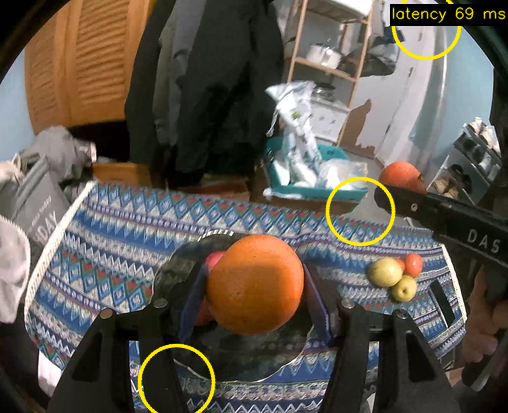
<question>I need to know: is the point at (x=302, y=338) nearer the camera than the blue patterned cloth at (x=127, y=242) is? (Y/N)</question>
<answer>Y</answer>
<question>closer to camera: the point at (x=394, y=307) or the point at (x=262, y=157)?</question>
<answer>point at (x=394, y=307)</answer>
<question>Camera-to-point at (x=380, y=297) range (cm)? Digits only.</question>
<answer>32.8</answer>
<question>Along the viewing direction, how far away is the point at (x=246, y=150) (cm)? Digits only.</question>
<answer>63.1</answer>
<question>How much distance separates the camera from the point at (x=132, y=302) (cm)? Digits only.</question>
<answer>25.5</answer>
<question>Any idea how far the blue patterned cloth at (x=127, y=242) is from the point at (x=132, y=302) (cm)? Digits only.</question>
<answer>12.4</answer>
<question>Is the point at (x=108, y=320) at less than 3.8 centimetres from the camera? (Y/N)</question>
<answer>N</answer>
